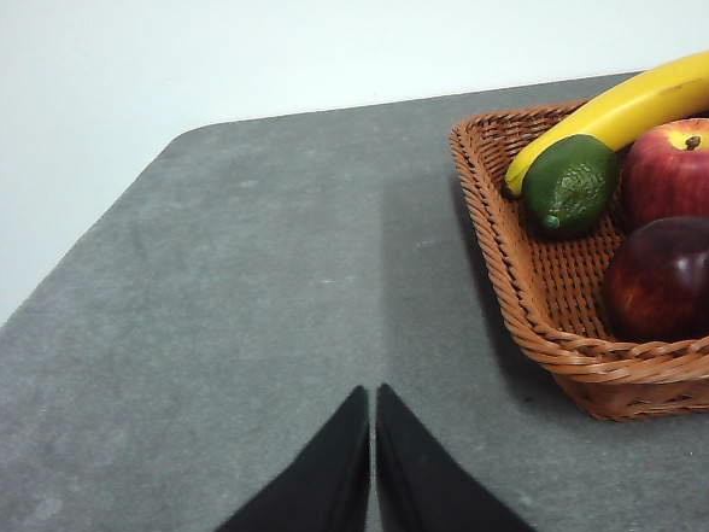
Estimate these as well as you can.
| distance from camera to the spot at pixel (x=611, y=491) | 21.9 centimeters |
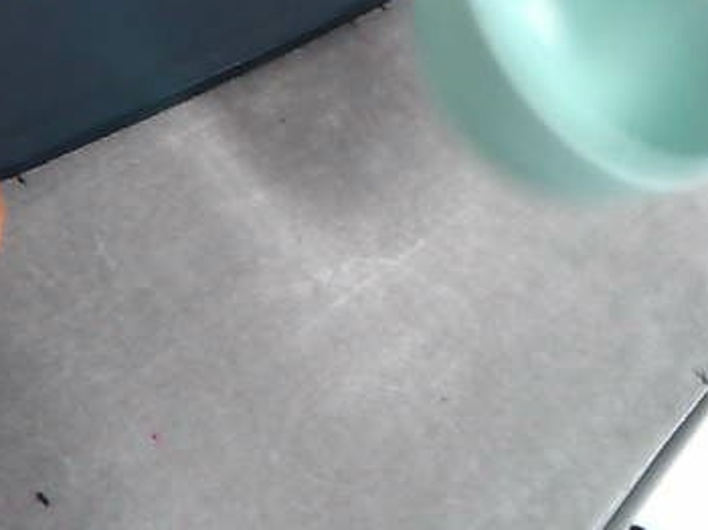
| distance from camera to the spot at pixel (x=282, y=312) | 37.2 centimeters |
